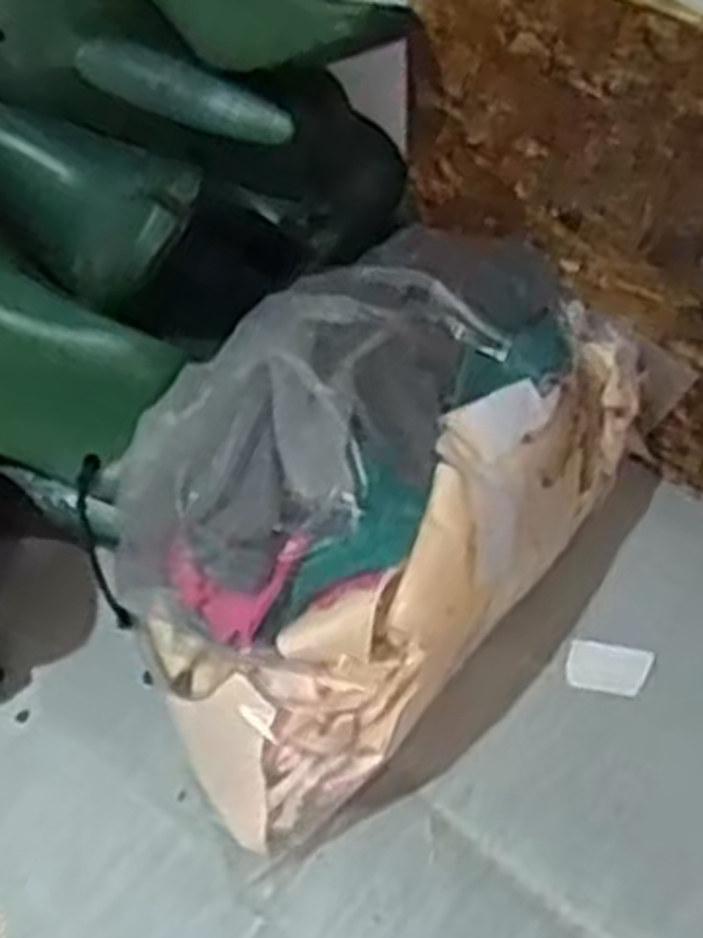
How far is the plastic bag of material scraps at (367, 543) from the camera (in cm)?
56.7
